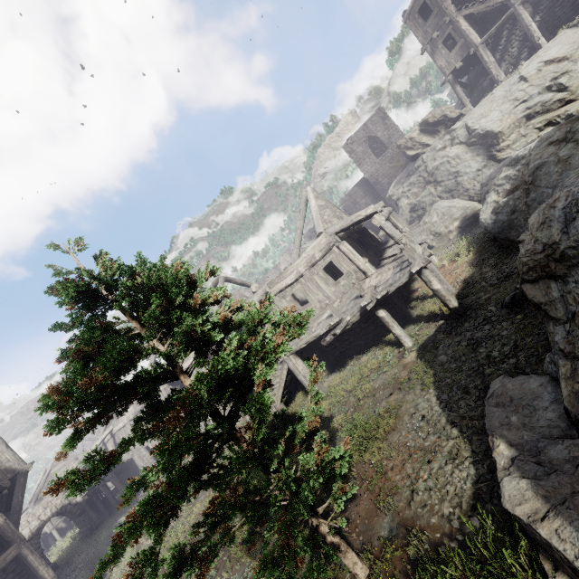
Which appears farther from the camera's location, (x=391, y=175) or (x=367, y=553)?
(x=391, y=175)

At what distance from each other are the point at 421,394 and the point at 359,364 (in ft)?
16.6

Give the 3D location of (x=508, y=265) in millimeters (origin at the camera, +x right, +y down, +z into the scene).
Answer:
(8141, -890, 10742)

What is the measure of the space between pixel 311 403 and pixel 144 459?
87.0ft

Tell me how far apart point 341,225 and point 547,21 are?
20379 millimetres

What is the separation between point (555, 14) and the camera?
1800 cm

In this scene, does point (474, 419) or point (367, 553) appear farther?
point (474, 419)

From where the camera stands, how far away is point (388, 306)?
533 inches

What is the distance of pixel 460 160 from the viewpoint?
18.5 meters

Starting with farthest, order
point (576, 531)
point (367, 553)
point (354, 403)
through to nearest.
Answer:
1. point (354, 403)
2. point (367, 553)
3. point (576, 531)

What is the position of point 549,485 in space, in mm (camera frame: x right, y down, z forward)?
(3374, 2541, 3756)

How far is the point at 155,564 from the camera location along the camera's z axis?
3.75 meters

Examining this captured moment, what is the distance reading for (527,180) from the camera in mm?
10492

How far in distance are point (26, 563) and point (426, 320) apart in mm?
20147

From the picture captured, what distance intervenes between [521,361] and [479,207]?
13980mm

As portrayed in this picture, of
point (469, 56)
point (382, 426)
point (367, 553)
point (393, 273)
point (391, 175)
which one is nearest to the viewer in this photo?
point (367, 553)

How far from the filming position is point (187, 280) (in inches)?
226

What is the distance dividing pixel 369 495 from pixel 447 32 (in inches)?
1103

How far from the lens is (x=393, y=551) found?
17.9ft

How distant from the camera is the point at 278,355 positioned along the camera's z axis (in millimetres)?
4281

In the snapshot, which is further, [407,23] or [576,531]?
[407,23]

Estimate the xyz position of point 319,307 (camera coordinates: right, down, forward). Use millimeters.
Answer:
(1559, 907, 14891)

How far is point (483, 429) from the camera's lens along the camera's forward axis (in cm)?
614
